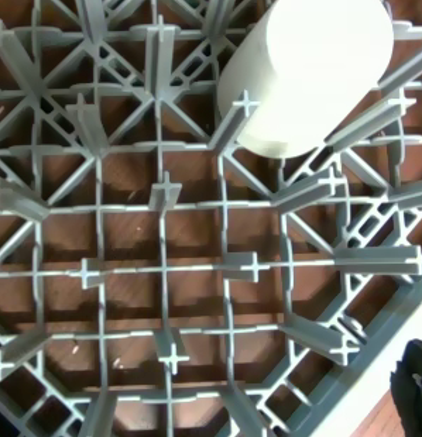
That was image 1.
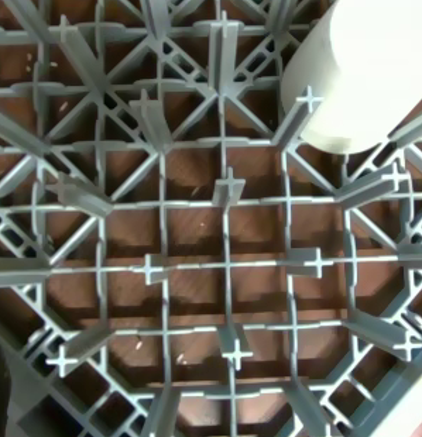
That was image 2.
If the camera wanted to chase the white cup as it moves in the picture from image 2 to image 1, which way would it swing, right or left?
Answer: left
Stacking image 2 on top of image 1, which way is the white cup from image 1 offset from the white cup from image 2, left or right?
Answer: left
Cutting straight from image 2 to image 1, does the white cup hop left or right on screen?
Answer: left
